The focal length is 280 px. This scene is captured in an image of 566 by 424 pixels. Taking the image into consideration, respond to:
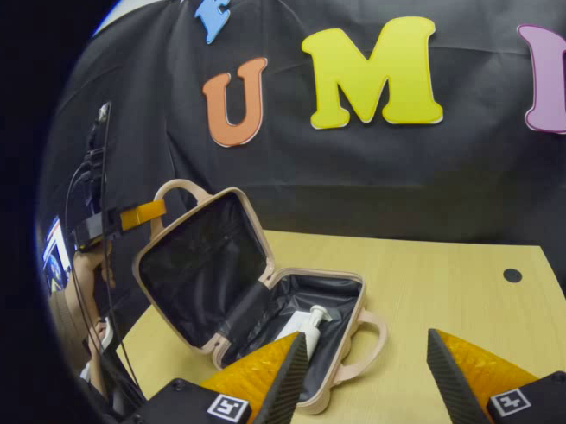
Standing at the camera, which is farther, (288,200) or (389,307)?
(288,200)

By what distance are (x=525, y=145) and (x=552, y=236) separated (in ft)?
1.049

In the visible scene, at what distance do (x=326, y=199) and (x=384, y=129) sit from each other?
29.1 centimetres

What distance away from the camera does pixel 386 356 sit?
0.432 meters

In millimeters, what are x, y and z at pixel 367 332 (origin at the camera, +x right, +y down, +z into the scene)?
(156, 265, 489)

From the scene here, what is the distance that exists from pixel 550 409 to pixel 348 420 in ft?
1.385

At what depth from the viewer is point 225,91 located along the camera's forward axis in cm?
84.9

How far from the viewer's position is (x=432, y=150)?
2.042ft

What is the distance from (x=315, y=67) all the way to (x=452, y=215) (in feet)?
1.941

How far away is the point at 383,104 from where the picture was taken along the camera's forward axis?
0.643 m

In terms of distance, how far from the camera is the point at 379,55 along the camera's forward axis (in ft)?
1.918

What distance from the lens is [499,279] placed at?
1.650 ft

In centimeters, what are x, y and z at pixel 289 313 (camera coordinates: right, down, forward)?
(0.5, 24.4, 58.0)

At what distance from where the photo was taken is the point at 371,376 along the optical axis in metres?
0.398

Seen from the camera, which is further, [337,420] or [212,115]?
[212,115]

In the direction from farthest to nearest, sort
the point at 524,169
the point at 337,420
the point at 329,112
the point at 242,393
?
the point at 329,112
the point at 524,169
the point at 337,420
the point at 242,393

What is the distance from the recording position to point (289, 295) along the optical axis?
2.046ft

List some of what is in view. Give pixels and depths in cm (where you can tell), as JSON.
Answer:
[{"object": "small beige suitcase", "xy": [295, 314]}, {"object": "wooden table", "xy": [451, 297], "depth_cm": 51.0}]
